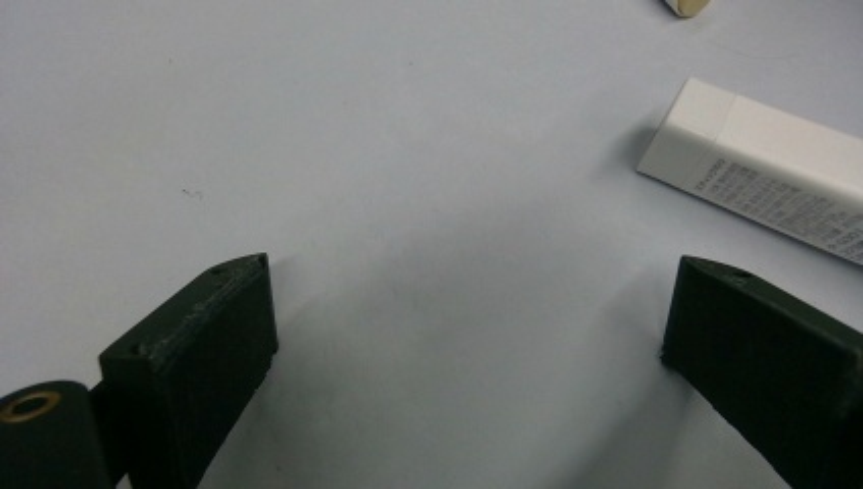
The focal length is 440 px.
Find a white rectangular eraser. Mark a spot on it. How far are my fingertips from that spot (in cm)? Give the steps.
Where the fingertips would meet: pixel (469, 273), depth ~ 11.4 cm
White rectangular eraser: pixel (760, 170), depth ~ 10.0 cm
Ahead = object depth - fingertip depth = 10.0 - 11.4 = -1.4 cm
Right of the fingertips ~ 6.5 cm
Down from the fingertips ~ -2.4 cm
Total distance = sqrt(ahead**2 + right**2 + down**2) = sqrt((-1.4)**2 + 6.5**2 + (-2.4)**2) = 7.1 cm
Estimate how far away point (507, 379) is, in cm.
9.8
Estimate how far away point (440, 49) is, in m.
0.142
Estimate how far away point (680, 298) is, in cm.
8.4
